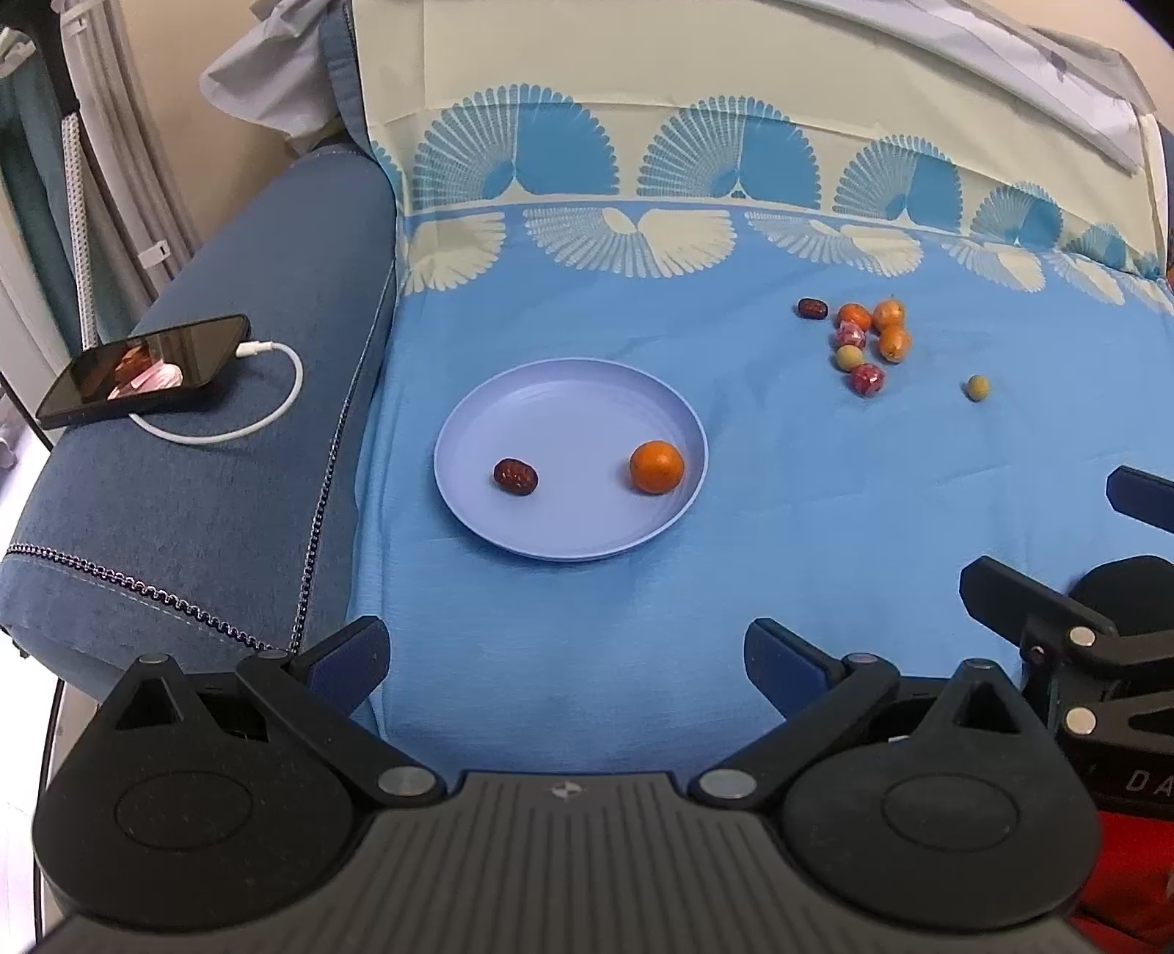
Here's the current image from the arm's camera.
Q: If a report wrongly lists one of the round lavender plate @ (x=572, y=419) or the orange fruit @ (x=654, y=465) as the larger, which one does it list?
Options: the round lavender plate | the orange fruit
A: the orange fruit
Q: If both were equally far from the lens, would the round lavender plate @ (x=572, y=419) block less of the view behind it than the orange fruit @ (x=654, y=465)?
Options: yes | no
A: no
